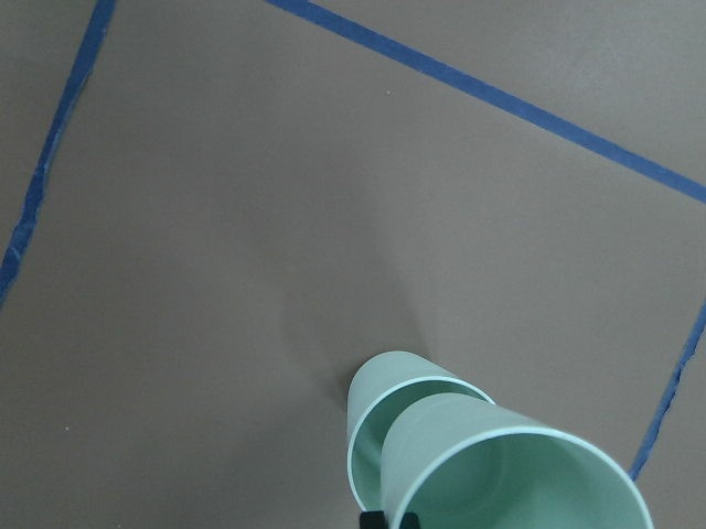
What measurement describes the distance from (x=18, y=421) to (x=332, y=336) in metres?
0.182

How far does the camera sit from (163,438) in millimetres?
297

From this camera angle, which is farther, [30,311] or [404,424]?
[30,311]

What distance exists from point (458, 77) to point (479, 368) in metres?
0.173

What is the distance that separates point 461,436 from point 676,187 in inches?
9.78

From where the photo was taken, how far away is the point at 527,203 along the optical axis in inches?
12.06

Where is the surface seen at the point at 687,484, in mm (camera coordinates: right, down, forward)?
(226, 148, 344)

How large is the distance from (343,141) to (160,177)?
103 millimetres

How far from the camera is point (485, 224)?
305 mm

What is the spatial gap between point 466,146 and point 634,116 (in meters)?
0.107

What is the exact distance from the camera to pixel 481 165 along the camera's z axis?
30.0 centimetres

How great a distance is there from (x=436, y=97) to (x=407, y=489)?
21.6 cm

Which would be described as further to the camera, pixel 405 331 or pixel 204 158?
pixel 405 331

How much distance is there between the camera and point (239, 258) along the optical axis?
290 mm

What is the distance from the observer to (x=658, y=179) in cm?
31.5

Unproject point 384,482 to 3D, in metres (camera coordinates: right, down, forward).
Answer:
(0.011, 0.078, 0.185)

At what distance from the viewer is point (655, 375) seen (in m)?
0.330

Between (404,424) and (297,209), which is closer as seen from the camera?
(404,424)

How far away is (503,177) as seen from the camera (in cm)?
30.3

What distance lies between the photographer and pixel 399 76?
28.9 centimetres

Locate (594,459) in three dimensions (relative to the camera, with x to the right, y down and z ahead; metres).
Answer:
(0.089, 0.071, 0.188)
